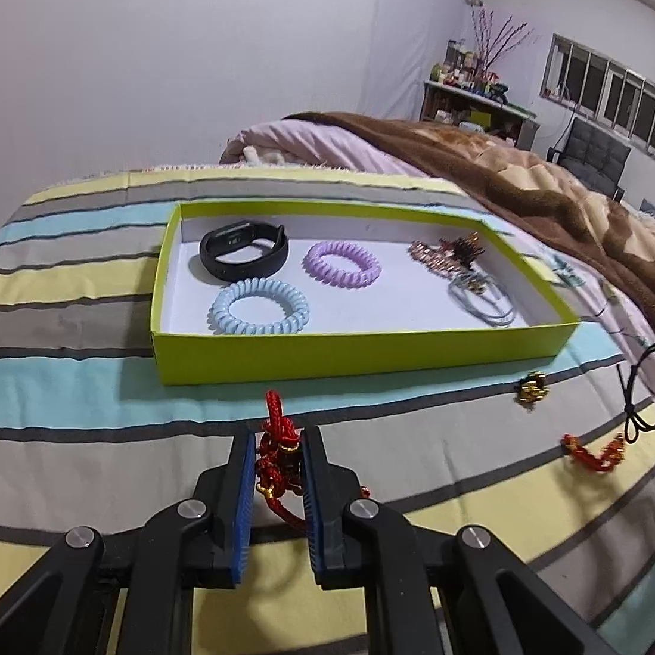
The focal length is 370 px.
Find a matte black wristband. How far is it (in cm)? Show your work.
Location: (243, 250)
Opposite edges: (200, 259), (289, 242)
Span in the image = sqrt((289 - 200)**2 + (259 - 242)**2) = 91 px
Physical span ~ 6.5 cm
Distance = focal length * physical span / span in the image = 370 * 6.5 / 91 = 26.4 cm
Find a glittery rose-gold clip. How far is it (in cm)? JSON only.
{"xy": [430, 251], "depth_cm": 29.0}
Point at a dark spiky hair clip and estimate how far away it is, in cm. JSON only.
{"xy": [465, 245], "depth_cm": 27.7}
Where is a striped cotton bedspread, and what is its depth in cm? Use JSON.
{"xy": [44, 391], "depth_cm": 16.3}
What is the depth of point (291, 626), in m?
0.103
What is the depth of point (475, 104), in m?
1.809
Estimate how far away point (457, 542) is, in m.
0.065
